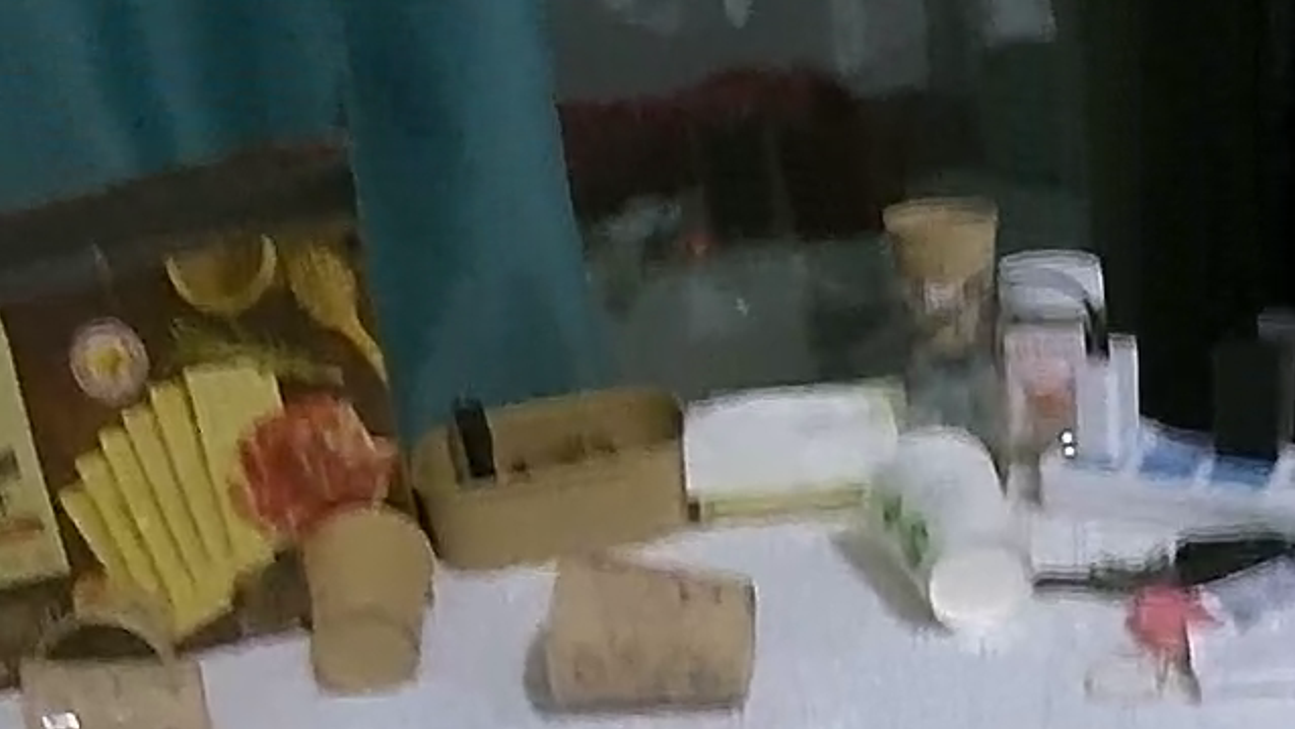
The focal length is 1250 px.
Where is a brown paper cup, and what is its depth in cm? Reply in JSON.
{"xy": [368, 567], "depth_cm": 59.5}
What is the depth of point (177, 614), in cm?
61.7
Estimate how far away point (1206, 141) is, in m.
1.228
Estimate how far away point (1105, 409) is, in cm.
68.4
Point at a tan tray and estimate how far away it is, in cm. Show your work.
Pixel: (581, 502)
Edge pixels: (418, 503), (682, 454)
Apparent size = √((682 − 418)² + (503 − 454)²) = 269 px
Real size ≈ 15.3 cm
Depth = focal length × real size ÷ apparent size = 1250 × 15.3 ÷ 269 = 71.1 cm
